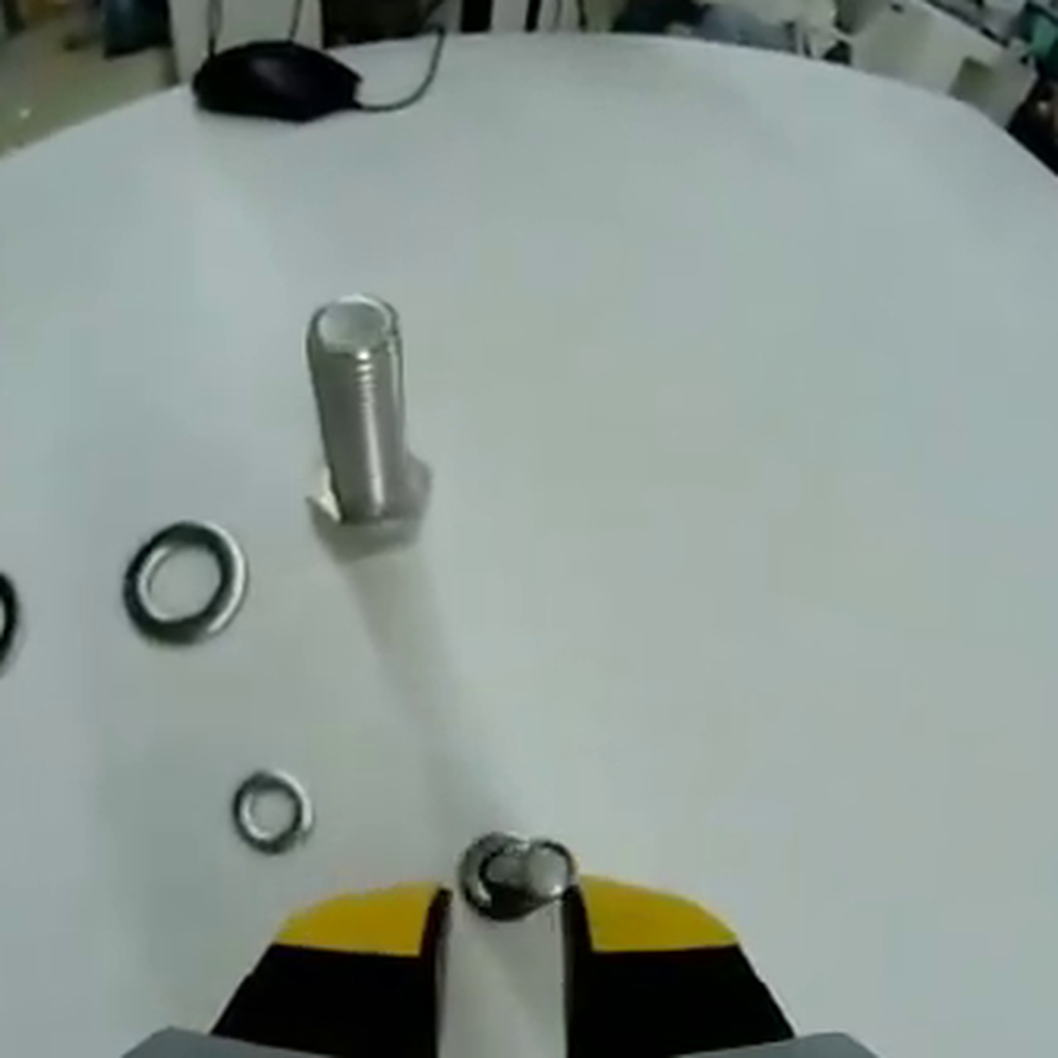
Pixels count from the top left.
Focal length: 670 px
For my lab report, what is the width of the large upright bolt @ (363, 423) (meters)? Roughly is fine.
0.02 m.
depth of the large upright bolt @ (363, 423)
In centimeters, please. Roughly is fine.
14 cm.
